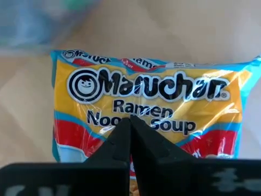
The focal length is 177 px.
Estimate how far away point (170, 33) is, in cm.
12.1
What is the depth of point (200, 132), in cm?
10.0
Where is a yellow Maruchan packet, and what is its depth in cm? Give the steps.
Pixel: (155, 103)
Opposite edges: (54, 106), (246, 101)
Apparent span = sqrt((246 - 54)^2 + (106 - 101)^2) = 192 px
Real span ≈ 11.4 cm
Distance = focal length * real span / apparent span = 177 * 11.4 / 192 = 10.5 cm
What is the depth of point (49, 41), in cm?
13.7
